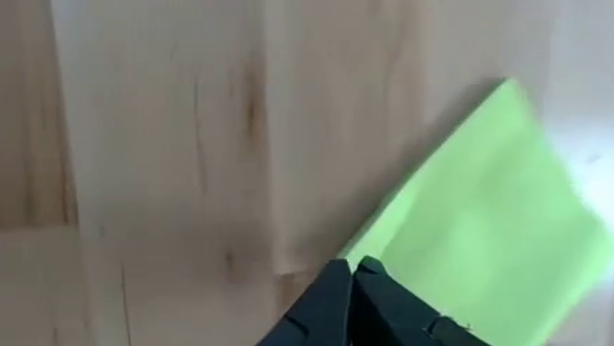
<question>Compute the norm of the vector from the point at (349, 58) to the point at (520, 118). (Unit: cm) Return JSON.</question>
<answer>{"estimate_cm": 5.5}</answer>
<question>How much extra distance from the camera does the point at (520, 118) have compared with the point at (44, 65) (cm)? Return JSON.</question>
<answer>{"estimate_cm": 3.8}</answer>
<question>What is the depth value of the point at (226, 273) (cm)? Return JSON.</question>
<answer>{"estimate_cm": 10.9}</answer>
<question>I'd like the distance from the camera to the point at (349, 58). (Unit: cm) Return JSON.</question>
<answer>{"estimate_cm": 11.3}</answer>
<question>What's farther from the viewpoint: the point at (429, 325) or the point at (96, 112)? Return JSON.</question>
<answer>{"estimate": "point at (96, 112)"}</answer>
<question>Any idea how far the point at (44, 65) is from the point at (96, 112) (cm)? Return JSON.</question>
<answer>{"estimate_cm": 1.3}</answer>
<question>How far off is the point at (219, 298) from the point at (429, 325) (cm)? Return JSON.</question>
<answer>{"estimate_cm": 5.7}</answer>
